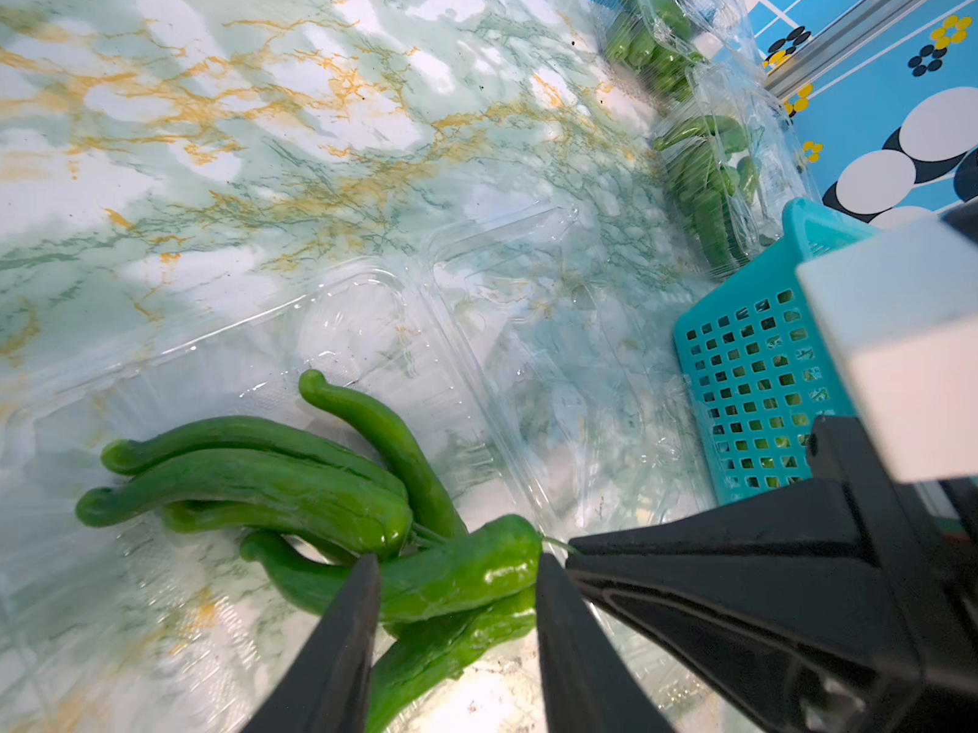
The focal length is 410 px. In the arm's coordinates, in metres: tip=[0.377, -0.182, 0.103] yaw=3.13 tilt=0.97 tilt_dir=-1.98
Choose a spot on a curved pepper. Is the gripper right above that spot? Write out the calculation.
Curved pepper: pixel (371, 417)
Where the gripper would land: (341, 553)
Error right in the picture ≈ 0.002 m
Error up in the picture ≈ 0.049 m
Picture right, in the arm's axes = (cos(yaw), sin(yaw)) = (cos(3.13), sin(3.13)) = (-1.000, 0.012)
Picture up, in the arm's axes = (-sin(yaw), cos(yaw)) = (-0.012, -1.000)
Move = error right * picture right + error up * picture up = 0.002 * (-1.000, 0.012) + 0.049 * (-0.012, -1.000) = (-0.003, -0.049) m
Target = tip + move = (0.377, -0.182) + (-0.003, -0.049) = (0.374, -0.231) m
Length of the move = sqrt((-0.003)^2 + (-0.049)^2) = 0.049 m
Lined up (within 0.02 m)? 0.049 >= 0.02, so no
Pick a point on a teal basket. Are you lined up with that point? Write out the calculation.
Teal basket: pixel (755, 361)
Where the gripper would land: (341, 553)
Error right in the picture ≈ 0.236 m
Error up in the picture ≈ 0.100 m
Picture right, in the arm's axes = (cos(yaw), sin(yaw)) = (cos(3.13), sin(3.13)) = (-1.000, 0.012)
Picture up, in the arm's axes = (-sin(yaw), cos(yaw)) = (-0.012, -1.000)
Move = error right * picture right + error up * picture up = 0.236 * (-1.000, 0.012) + 0.100 * (-0.012, -1.000) = (-0.237, -0.097) m
Target = tip + move = (0.377, -0.182) + (-0.237, -0.097) = (0.140, -0.279) m
Length of the move = sqrt((-0.237)^2 + (-0.097)^2) = 0.256 m
Lined up (within 0.02 m)? 0.256 >= 0.02, so no
